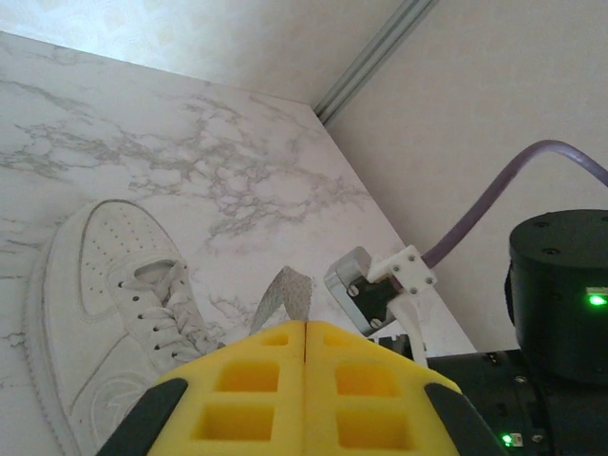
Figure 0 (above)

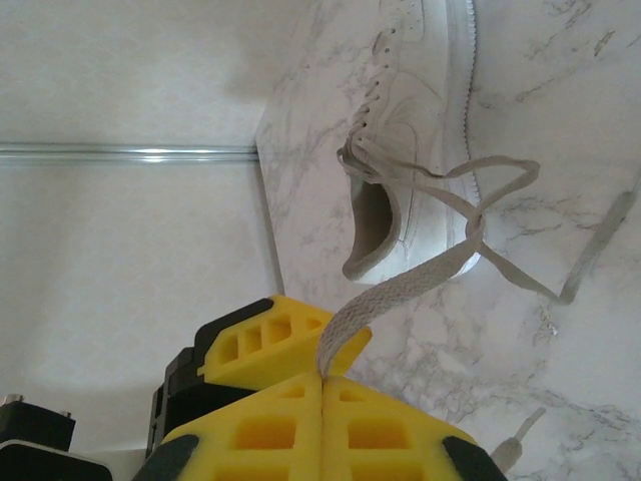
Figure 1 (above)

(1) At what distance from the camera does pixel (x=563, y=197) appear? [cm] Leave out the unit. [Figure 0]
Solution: 55.0
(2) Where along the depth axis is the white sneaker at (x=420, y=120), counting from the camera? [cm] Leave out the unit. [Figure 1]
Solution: 30.4
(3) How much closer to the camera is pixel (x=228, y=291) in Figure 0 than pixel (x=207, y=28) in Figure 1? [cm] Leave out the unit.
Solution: 26.4
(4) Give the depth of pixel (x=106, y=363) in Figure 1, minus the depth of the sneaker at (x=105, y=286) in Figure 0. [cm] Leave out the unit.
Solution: 50.7
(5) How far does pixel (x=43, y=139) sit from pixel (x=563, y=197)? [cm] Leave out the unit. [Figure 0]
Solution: 66.1
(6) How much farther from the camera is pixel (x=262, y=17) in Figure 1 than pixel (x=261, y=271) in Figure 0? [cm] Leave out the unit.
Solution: 22.4
